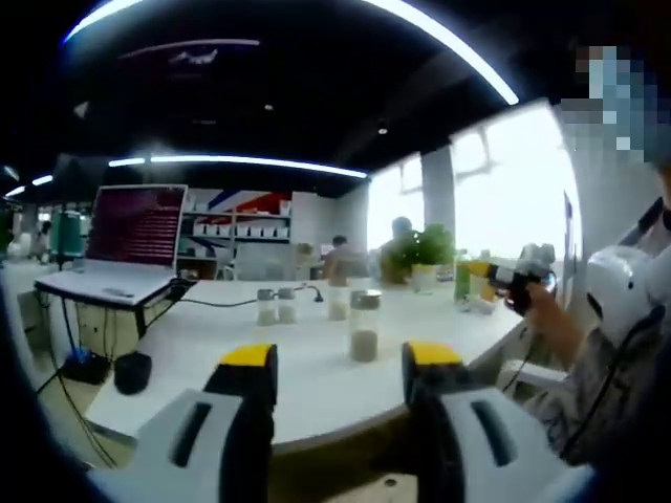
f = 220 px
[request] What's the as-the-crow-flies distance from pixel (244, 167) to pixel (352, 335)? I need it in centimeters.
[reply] 527.8 cm
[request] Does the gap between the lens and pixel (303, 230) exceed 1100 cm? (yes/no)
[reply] no
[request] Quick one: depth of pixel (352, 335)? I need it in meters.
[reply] 0.368 m
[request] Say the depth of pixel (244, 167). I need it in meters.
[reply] 4.620 m
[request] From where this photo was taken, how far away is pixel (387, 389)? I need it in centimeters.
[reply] 25.9 cm
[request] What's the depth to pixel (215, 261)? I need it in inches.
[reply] 178.5 in
